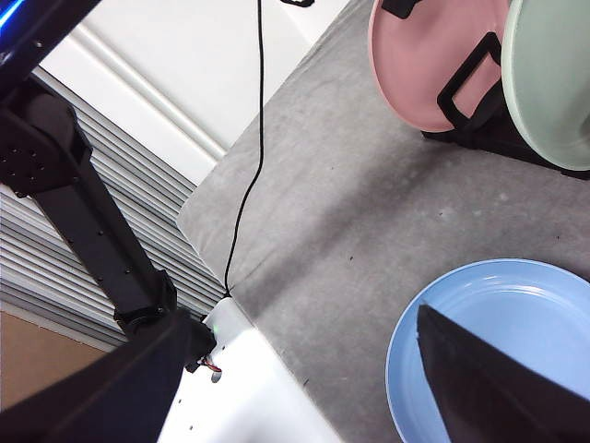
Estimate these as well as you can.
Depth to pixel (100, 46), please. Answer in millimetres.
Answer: 1299 millimetres.
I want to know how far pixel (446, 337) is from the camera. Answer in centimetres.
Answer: 10.0 centimetres.
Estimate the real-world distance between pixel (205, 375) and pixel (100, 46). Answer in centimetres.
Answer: 115.2 centimetres.
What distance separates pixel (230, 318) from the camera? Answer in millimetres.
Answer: 612 millimetres.
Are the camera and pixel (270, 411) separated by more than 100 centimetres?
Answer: No.
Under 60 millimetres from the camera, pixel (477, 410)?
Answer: No.
